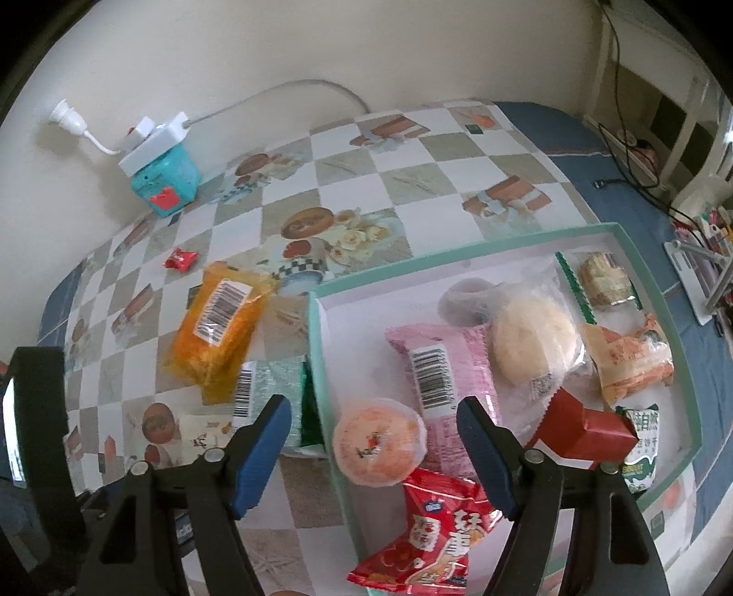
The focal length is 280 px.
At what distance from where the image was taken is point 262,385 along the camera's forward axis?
171 mm

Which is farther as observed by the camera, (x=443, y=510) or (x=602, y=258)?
(x=602, y=258)

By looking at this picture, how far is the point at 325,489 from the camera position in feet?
0.536

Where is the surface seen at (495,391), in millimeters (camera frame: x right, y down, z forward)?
(69, 38, 144)

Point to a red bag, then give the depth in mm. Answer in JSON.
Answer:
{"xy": [435, 536], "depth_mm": 101}

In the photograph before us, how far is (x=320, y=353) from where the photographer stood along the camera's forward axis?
0.582 feet

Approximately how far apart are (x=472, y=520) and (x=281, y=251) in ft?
0.830

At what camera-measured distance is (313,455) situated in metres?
0.158

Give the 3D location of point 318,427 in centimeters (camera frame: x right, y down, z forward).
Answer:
(-3.5, 6.8, 17.3)

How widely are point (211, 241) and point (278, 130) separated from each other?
203mm

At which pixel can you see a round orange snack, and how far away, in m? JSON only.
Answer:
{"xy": [378, 439], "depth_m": 0.136}

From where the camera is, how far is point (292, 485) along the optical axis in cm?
16.6

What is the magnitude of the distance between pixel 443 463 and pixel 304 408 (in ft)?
0.290

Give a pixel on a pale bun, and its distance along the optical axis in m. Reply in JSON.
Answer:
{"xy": [533, 339], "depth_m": 0.138}

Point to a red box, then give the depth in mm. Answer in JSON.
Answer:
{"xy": [581, 426], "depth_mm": 113}

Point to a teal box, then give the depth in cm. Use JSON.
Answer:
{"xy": [161, 183], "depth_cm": 26.2}

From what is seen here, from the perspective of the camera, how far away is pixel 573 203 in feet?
0.749

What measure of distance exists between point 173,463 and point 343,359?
0.183 meters

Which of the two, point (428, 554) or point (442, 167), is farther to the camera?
point (442, 167)

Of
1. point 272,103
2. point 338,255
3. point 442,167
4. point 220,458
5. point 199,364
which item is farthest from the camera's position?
point 272,103

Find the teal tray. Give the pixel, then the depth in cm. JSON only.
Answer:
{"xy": [458, 252], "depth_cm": 19.1}

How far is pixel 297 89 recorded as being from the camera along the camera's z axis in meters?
0.278

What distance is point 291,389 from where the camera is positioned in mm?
167
